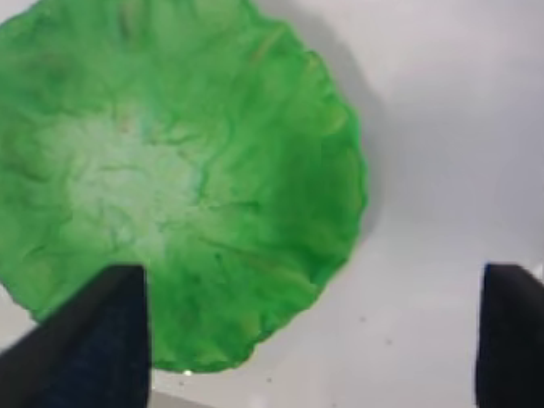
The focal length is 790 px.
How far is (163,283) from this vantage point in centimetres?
23.9

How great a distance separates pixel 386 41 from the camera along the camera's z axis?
22.6cm

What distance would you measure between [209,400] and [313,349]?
4.2 centimetres

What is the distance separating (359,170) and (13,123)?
0.334 ft

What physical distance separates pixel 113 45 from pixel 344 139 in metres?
0.070

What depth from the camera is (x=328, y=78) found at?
214 mm

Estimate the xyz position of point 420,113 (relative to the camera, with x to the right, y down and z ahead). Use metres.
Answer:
(0.044, -0.027, 0.230)

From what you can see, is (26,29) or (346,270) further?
(346,270)

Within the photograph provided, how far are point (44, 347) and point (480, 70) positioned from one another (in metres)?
0.165

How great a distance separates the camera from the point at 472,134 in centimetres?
22.9

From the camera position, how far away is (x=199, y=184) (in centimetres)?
23.0

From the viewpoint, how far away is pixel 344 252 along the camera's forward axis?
0.734 feet

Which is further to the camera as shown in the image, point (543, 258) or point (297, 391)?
point (297, 391)

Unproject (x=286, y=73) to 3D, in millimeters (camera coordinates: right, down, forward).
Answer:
(4, -36, 214)

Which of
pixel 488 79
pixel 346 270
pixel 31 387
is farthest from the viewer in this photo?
pixel 346 270

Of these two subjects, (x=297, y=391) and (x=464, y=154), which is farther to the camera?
(x=297, y=391)

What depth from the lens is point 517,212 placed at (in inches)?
9.19

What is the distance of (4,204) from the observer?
24.1 cm

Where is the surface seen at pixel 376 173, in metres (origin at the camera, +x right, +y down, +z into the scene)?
(0.032, -0.009, 0.238)

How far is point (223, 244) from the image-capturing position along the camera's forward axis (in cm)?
23.1

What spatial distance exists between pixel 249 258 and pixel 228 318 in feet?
0.064

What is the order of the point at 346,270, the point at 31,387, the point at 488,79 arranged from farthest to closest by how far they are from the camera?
the point at 346,270
the point at 488,79
the point at 31,387
